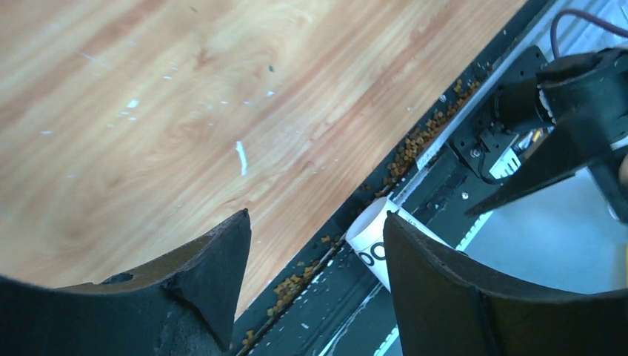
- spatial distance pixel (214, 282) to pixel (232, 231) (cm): 2.4
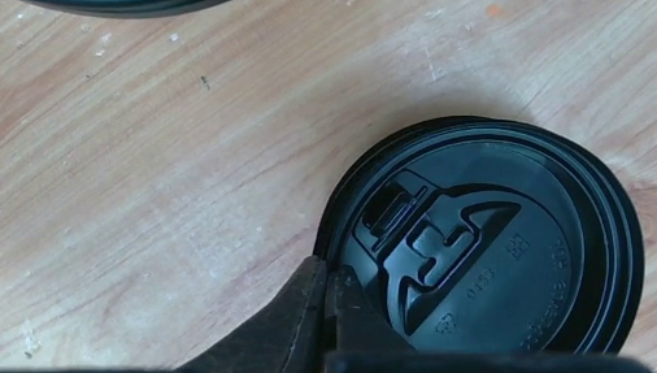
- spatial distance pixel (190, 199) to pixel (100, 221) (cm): 3.4
